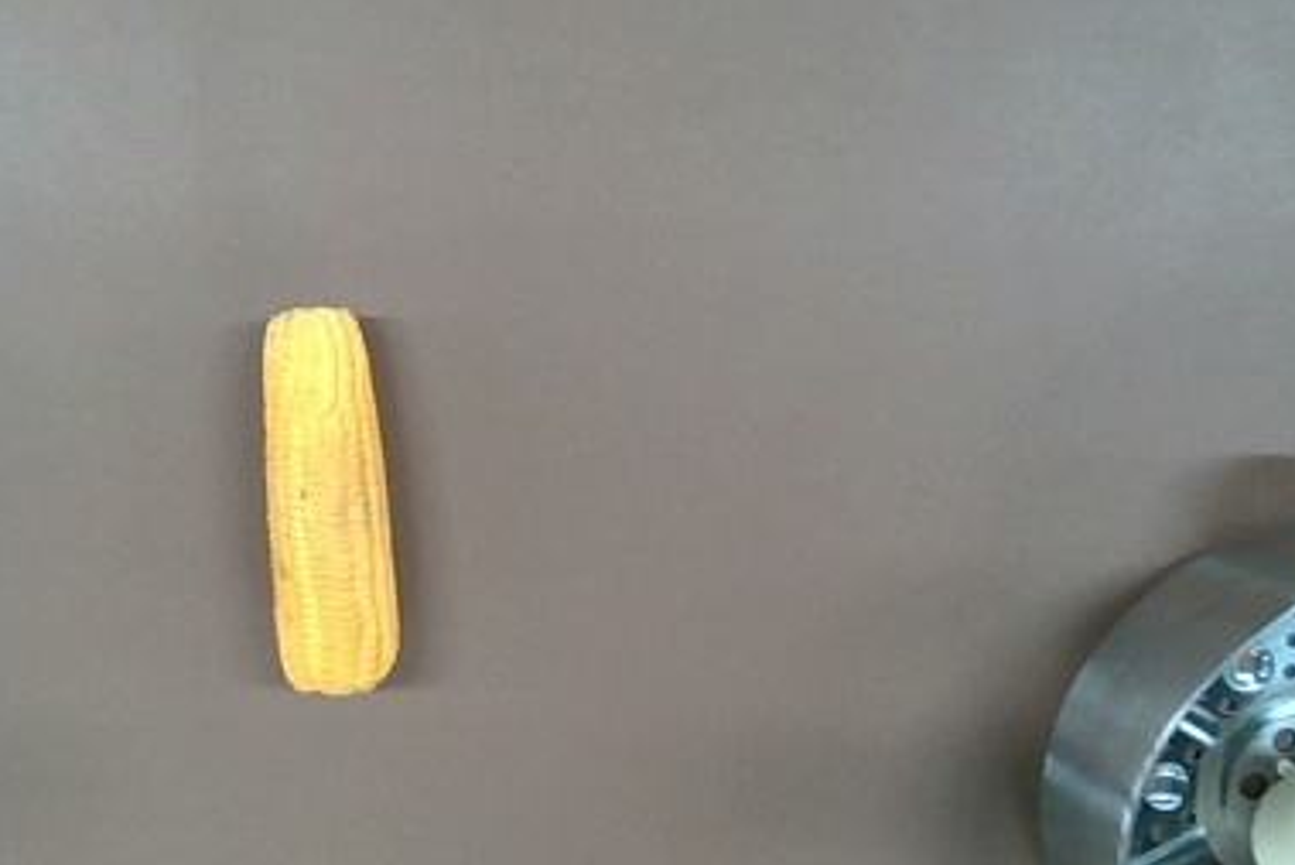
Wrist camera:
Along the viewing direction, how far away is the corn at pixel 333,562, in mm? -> Its depth is about 516 mm.
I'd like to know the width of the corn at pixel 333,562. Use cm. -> About 4.7 cm.
